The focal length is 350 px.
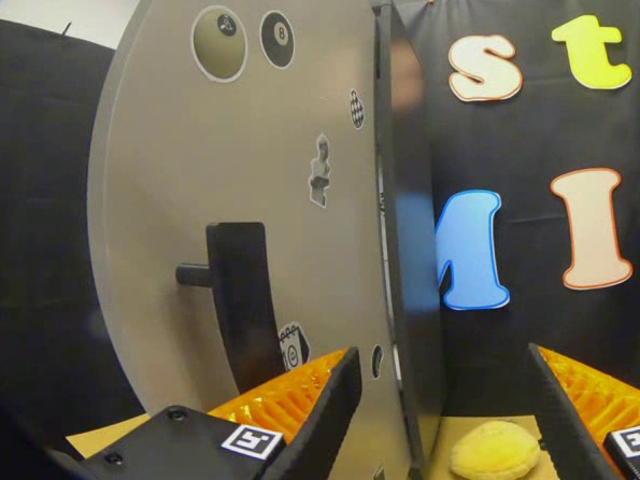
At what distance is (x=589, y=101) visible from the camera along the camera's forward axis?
587mm

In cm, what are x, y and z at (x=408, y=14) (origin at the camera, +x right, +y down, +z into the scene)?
(19.1, -75.0, 81.1)

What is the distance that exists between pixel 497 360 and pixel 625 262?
41.3 centimetres

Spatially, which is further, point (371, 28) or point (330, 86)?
point (371, 28)

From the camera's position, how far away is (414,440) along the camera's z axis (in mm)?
463

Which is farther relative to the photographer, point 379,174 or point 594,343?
point 594,343

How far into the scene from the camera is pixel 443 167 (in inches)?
30.34

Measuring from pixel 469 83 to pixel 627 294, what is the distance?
0.716 meters

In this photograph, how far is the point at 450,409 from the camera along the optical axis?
0.798 meters

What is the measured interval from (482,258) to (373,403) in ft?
1.657

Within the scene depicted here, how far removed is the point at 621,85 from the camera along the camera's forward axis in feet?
1.750

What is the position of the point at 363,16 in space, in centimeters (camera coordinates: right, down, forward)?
(2.7, -33.4, 38.0)

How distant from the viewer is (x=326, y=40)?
0.989 feet

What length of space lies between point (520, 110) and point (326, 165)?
64.8cm

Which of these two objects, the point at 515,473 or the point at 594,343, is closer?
the point at 515,473

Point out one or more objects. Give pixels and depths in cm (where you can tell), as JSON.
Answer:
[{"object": "shoe cabinet door", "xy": [236, 243]}, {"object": "dark door handle", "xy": [241, 302]}, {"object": "small yellow fluffy shoe", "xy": [495, 452], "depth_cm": 48.9}]

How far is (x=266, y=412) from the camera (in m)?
0.107

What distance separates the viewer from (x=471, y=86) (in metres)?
0.733
